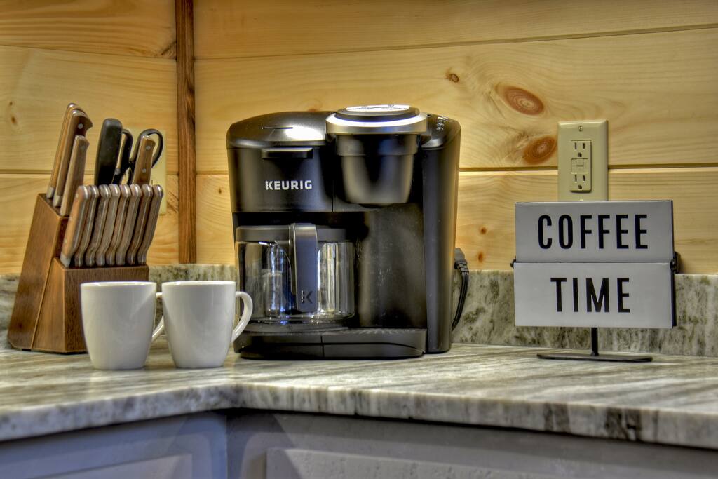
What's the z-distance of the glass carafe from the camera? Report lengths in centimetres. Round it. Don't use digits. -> One hundred seventy-one centimetres.
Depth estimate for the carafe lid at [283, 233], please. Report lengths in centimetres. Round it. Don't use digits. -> One hundred seventy-four centimetres.
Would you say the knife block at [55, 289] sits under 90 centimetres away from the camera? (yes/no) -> No.
